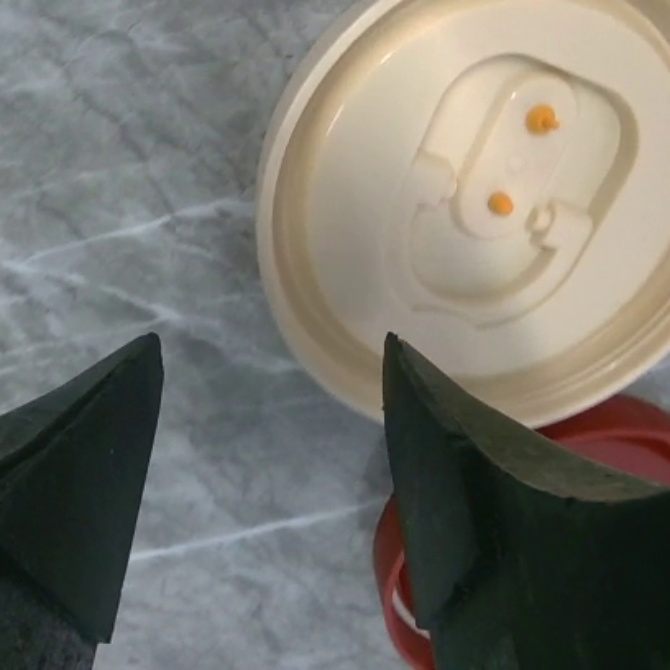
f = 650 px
### What's the left-right separation from the fingertips to the cream disc lid at (514, 161)? Give it in mm. Format: JSON Use signs: + is right.
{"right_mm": 58}

### How far is the cream disc lid at (514, 161) from where the picture was taken? Give it in mm. Format: JSON
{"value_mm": 152}

